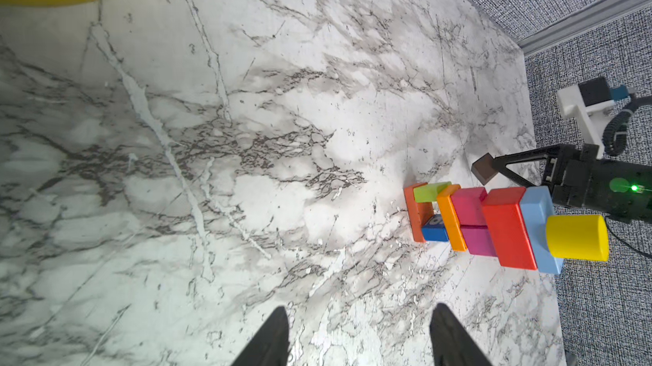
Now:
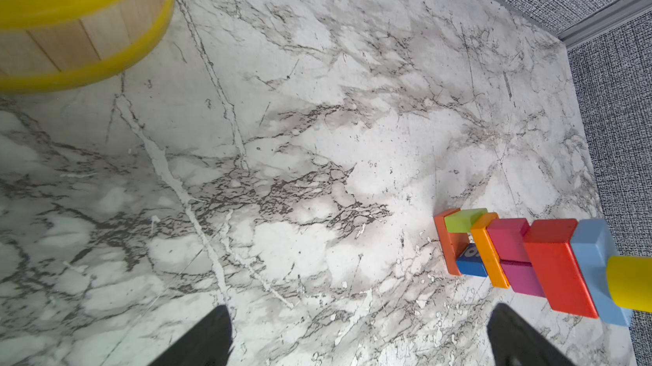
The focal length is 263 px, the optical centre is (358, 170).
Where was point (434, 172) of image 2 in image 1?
[406, 148]
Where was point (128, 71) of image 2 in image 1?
[106, 0]
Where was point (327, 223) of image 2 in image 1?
[306, 182]
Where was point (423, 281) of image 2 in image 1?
[391, 245]
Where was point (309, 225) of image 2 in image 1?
[289, 183]
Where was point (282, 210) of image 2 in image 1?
[263, 165]
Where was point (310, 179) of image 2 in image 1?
[292, 138]
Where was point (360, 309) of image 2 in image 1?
[333, 265]
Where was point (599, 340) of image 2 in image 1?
[534, 310]
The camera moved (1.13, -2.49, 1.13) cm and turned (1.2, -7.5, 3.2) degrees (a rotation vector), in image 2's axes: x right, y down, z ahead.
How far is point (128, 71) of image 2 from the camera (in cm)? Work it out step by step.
Match in image 1: (106, 0)
Lens distortion: small, but non-square pixels can throw off triangulation
Depth by eye ~ 16.4 cm
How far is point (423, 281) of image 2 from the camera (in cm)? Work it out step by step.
Match in image 1: (391, 245)
Lens distortion: small, but non-square pixels can throw off triangulation
Depth by eye ~ 26.0 cm
